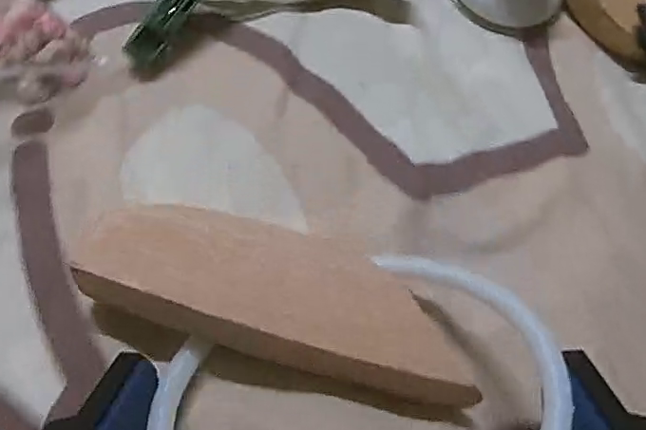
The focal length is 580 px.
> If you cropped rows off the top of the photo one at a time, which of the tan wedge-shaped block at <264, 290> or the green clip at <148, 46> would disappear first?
the green clip
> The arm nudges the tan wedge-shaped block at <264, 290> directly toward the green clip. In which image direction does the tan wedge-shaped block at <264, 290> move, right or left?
left
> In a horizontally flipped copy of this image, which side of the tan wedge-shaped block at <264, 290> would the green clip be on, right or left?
right
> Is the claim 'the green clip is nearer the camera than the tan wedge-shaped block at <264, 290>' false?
yes
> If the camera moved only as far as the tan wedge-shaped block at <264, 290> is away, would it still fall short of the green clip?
yes
